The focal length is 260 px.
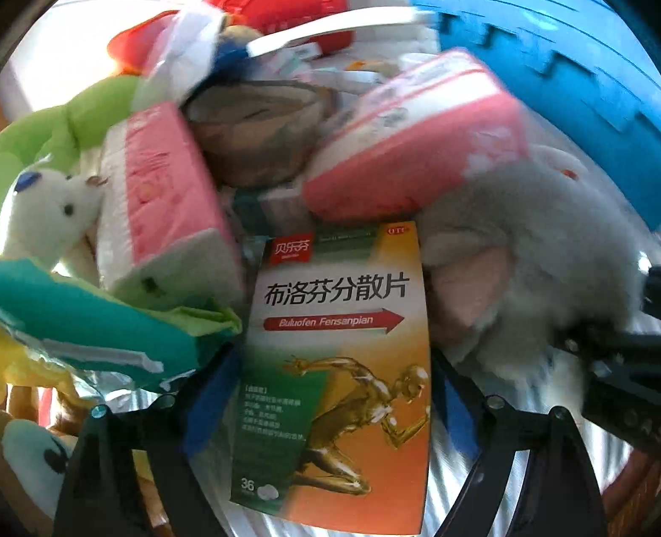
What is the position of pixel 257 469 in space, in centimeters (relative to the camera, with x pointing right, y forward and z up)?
(-3.0, 8.0, -8.2)

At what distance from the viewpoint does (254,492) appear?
7.4 centimetres

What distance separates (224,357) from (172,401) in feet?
0.11

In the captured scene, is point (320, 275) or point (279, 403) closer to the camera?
point (279, 403)

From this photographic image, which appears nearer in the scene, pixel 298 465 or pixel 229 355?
pixel 298 465

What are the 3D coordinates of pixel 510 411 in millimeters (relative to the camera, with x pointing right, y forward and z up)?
(61, 62, -48)

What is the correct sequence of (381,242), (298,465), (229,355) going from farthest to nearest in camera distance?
(381,242) → (229,355) → (298,465)

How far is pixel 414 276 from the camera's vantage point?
0.11 m

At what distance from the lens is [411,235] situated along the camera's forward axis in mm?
127

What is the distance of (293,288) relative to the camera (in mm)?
129

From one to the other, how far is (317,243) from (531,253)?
0.375 feet

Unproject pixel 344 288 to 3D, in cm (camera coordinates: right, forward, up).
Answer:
(0.6, 12.2, -0.9)

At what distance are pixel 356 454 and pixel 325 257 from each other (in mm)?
94

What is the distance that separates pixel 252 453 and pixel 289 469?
18 millimetres

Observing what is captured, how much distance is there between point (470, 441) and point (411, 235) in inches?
3.82

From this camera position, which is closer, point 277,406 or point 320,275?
point 277,406

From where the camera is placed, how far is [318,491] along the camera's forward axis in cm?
7.0

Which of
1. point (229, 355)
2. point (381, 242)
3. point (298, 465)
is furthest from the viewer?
point (381, 242)

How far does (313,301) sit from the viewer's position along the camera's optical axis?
12.4 cm

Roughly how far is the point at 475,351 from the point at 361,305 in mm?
65

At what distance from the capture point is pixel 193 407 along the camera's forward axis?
2.76 inches

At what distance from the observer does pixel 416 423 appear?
3.08 inches

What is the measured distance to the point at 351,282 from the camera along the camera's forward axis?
0.12 meters
